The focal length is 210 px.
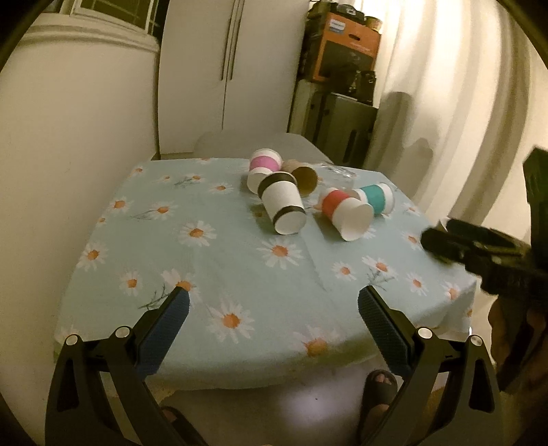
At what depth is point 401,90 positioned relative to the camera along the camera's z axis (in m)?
0.821

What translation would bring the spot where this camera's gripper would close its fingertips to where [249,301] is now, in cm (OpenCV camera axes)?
(-3.1, 5.1, 11.5)

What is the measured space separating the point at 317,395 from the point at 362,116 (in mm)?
1345

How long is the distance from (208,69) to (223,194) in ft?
4.208

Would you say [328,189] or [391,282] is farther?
[328,189]

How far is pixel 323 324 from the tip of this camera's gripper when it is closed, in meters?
0.141

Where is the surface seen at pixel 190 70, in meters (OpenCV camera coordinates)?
(-0.580, -1.091, 1.064)

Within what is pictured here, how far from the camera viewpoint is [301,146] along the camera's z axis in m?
0.854

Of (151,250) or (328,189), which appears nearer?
(151,250)

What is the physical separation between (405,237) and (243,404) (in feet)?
1.922

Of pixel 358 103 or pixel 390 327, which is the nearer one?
pixel 390 327

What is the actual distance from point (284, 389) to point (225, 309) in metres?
0.442

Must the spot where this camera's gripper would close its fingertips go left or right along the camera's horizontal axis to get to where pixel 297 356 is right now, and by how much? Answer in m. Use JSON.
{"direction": "right", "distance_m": 0.025}

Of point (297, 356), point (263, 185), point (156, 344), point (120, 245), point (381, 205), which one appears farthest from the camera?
point (381, 205)

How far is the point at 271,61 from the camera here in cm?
114.4

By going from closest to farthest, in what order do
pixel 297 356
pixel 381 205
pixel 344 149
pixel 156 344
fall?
1. pixel 156 344
2. pixel 297 356
3. pixel 381 205
4. pixel 344 149

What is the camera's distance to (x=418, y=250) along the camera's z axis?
0.369 m

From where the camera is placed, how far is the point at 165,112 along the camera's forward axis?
1.210 m

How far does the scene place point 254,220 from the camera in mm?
364

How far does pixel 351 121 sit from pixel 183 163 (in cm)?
100.2

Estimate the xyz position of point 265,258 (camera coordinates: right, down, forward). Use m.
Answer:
(-0.014, 0.040, 0.302)

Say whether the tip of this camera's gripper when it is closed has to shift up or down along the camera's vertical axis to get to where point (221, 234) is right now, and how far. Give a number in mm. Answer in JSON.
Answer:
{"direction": "up", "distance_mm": 27}

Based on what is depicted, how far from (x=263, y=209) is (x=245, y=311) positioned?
8.19 inches

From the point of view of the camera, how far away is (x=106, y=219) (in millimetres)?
302

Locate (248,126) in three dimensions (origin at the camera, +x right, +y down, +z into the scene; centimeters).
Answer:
(-20.0, -77.7, 145.1)

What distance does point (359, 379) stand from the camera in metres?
0.507

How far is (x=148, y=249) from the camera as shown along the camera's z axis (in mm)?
274
